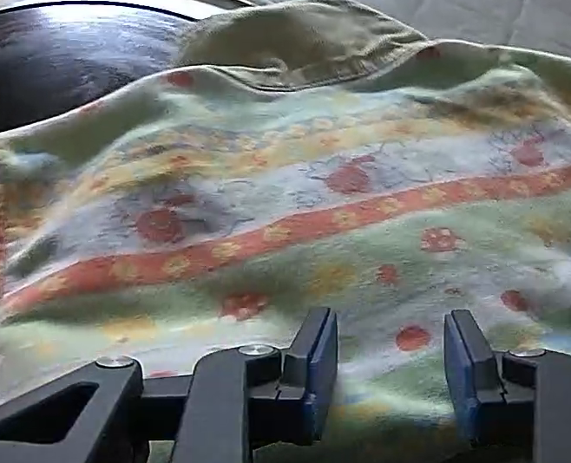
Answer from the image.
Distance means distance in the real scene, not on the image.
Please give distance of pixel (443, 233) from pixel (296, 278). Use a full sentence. A straight line from pixel (443, 233) to pixel (296, 278) would be 5.1cm long.
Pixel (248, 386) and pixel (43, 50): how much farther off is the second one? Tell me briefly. Measured from the camera, pixel (43, 50) sits behind pixel (248, 386) by 18.4cm.
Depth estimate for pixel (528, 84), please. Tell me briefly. The camera is separated from pixel (528, 84) by 26.7cm.
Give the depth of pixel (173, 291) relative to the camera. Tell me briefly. The camera sees pixel (173, 291) at a depth of 18.9cm.
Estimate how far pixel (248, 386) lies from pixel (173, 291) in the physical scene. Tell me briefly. Between pixel (173, 291) and pixel (248, 386), the distance is 8.6cm.
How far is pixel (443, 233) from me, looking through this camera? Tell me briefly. The camera sees pixel (443, 233) at a depth of 20.5cm.
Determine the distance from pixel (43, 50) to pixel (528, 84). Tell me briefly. Pixel (43, 50) and pixel (528, 84) sit about 23.0cm from each other.
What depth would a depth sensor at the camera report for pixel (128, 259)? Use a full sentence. The distance between the camera and pixel (128, 259) comes out to 19.4cm.
